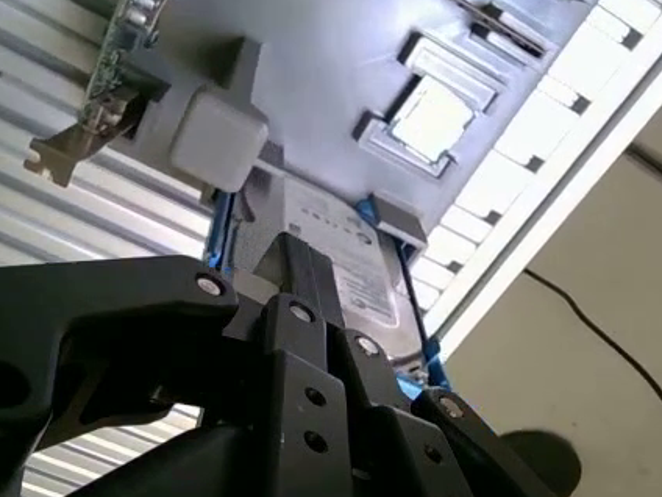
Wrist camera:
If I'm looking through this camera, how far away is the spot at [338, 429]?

8.6 cm

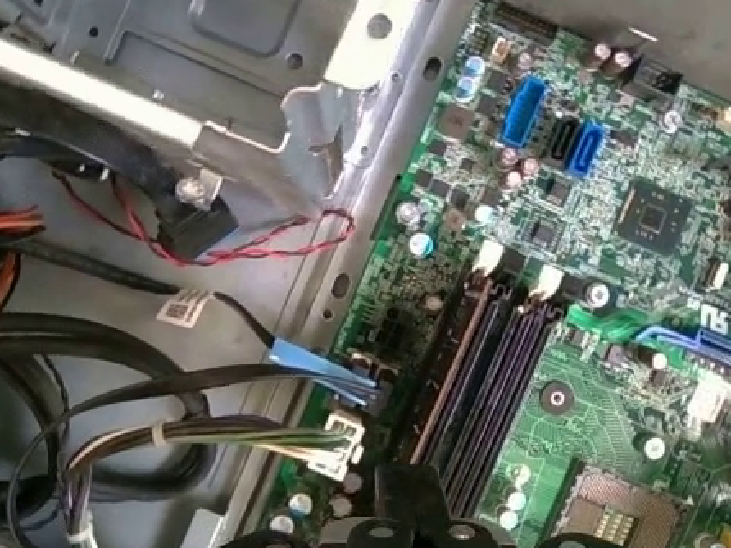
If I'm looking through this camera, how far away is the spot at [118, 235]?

23.2 cm

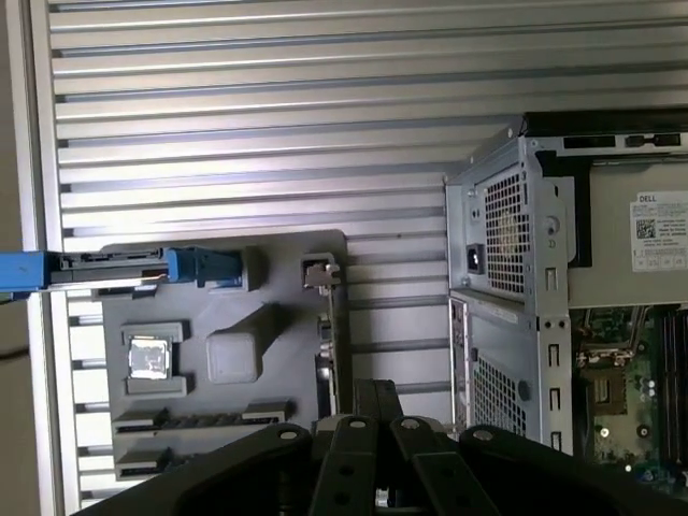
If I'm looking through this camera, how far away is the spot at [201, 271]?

24.5 cm

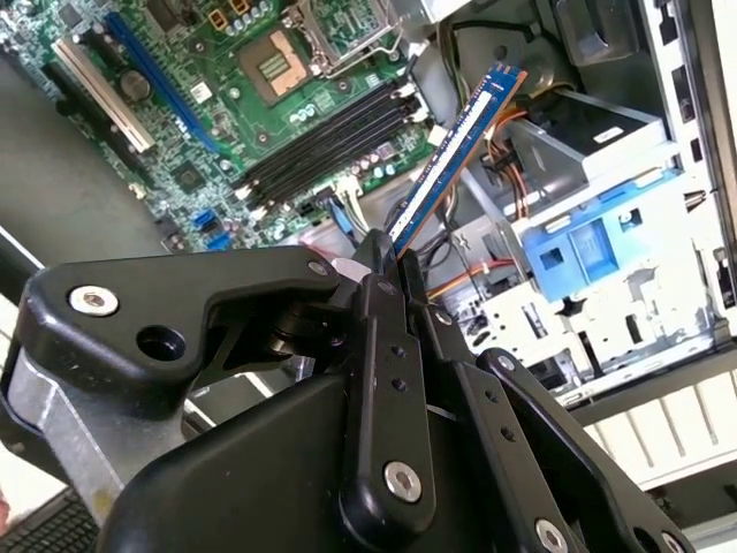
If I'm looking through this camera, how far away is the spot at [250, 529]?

5.5 cm

